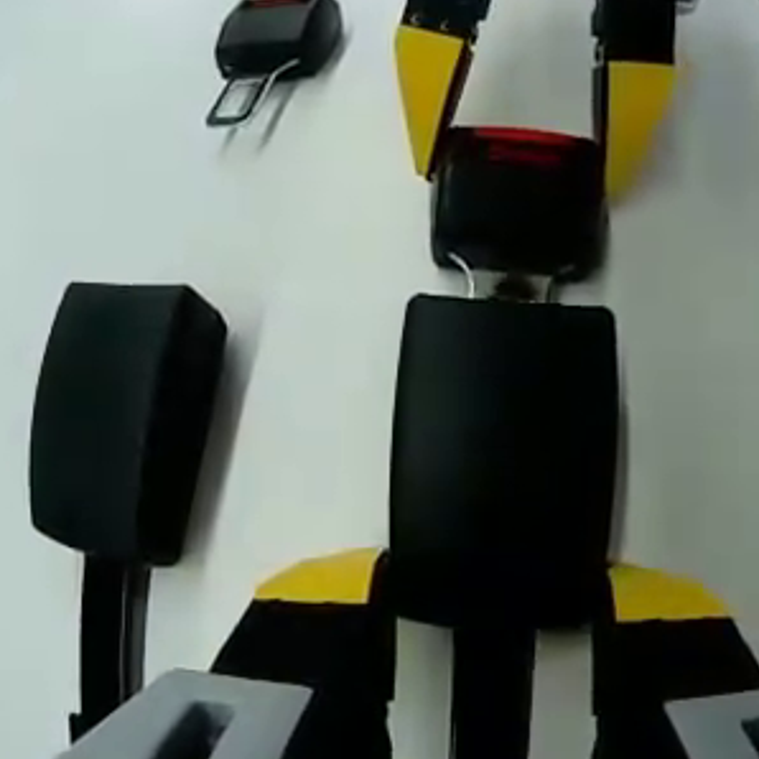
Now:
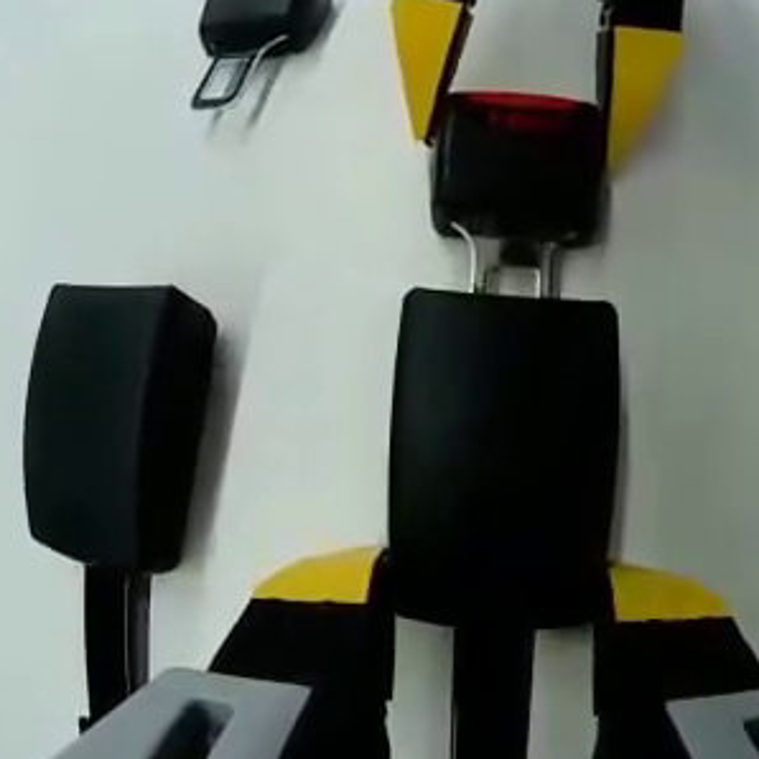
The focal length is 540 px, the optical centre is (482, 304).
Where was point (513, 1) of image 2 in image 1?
[515, 32]
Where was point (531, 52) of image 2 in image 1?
[527, 90]
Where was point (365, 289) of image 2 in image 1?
[369, 302]
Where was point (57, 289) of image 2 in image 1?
[72, 286]
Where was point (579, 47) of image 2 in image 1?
[574, 83]
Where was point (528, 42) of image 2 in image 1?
[524, 80]
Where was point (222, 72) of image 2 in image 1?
[237, 93]
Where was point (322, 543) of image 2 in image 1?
[324, 546]
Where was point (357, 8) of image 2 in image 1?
[365, 38]
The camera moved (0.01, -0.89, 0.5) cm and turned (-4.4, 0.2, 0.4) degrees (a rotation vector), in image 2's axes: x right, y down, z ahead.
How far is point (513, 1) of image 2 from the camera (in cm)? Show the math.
Same point in image 1: (515, 32)
Lens distortion: too large to triangulate
Estimated depth ~ 21.9 cm
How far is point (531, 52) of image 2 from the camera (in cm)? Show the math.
Same point in image 1: (527, 90)
Lens distortion: too large to triangulate
Estimated depth ~ 20.3 cm
